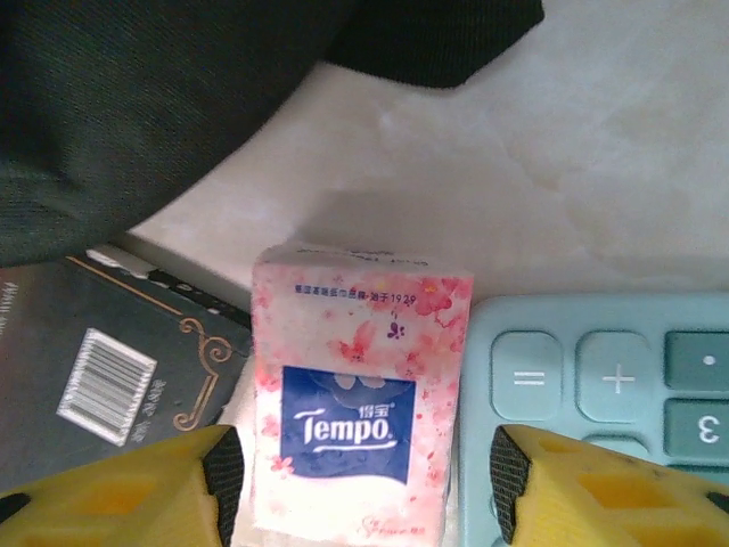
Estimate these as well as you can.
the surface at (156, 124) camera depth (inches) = 4
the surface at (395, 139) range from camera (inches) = 5
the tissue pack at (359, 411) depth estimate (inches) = 4
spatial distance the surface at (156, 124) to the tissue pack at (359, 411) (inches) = 3
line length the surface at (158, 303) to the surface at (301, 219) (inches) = 2
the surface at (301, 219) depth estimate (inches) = 5
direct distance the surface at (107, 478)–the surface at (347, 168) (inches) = 4
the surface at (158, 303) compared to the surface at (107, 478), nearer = surface at (107, 478)
